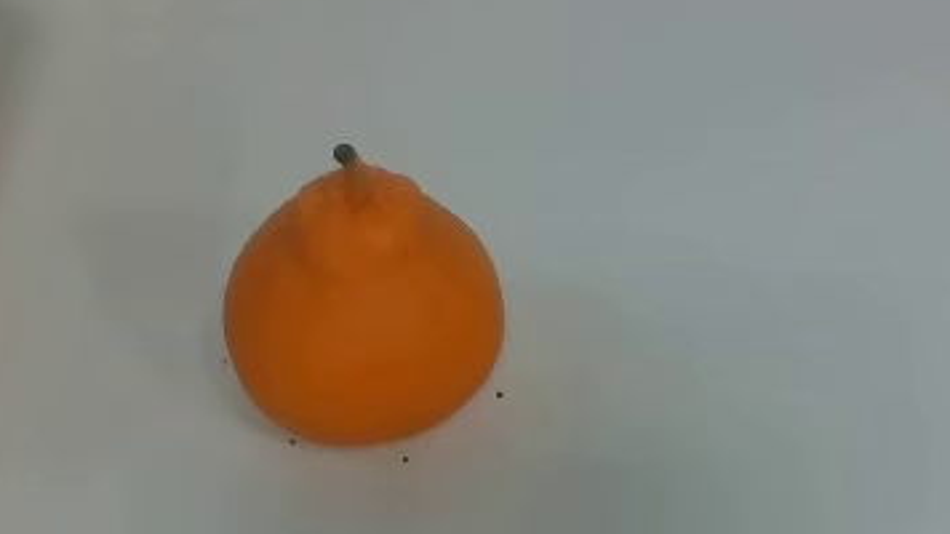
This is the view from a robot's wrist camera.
Q: What is the depth value of the orange @ 364,308? I need it in mm.
A: 454mm.
Q: Could a parallel gripper set to 34mm close around the orange @ 364,308? Return a boolean.
A: False
